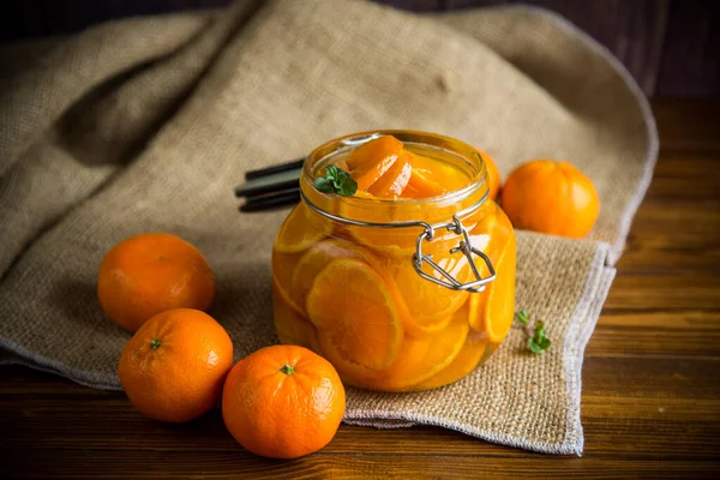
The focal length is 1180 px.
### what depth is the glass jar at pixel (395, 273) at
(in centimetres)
53.7

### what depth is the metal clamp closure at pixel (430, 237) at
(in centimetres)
52.8

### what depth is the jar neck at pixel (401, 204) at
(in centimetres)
52.7

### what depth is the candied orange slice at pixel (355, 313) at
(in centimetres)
53.8

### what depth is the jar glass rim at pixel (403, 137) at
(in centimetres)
60.1

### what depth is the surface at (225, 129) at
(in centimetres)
77.4

